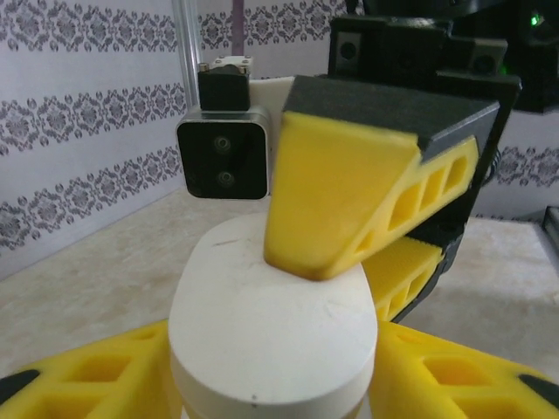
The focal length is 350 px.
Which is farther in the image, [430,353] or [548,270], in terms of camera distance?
[548,270]

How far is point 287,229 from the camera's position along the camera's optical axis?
78 millimetres

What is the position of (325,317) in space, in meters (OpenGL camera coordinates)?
(0.010, -0.021, -0.068)

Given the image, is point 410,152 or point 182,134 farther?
point 182,134

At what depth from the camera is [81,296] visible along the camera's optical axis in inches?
17.43

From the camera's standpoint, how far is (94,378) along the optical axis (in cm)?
6.6

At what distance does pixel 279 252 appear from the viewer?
0.078 metres

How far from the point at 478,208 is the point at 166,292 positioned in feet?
1.930

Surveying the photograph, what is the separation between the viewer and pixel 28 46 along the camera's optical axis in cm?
49.0

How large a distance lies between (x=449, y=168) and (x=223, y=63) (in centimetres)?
12.4

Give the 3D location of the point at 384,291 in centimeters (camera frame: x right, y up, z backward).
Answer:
(3.2, -2.3, -9.7)

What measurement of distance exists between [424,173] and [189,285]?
0.058m

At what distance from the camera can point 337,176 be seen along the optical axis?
2.96 inches

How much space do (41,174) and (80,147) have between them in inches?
3.22

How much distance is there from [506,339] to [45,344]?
47.7 cm

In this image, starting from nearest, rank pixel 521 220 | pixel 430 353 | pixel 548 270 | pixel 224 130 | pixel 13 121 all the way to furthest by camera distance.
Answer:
pixel 430 353 < pixel 224 130 < pixel 548 270 < pixel 13 121 < pixel 521 220

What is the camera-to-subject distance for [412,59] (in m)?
0.113

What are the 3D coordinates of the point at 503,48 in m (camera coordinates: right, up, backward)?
(0.071, 0.050, -0.104)

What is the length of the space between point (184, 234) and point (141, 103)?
0.978ft

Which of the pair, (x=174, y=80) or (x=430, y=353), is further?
(x=174, y=80)

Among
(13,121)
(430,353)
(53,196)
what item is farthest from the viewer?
(53,196)

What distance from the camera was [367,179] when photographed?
2.86 inches

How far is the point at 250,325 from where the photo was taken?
6.5 centimetres
